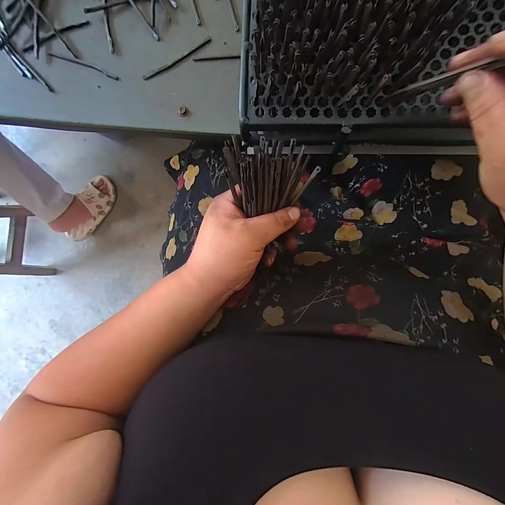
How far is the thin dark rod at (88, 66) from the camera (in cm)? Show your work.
Endpoints: (49, 52), (119, 78)
Actual span ≈ 9.8 cm
Apparent span = √((119 - 49)² + (78 - 52)²) = 75 px
Focal length ≈ 240 px
Depth = focal length × actual span / apparent span = 240 × 9.8 / 75 = 31.4 cm
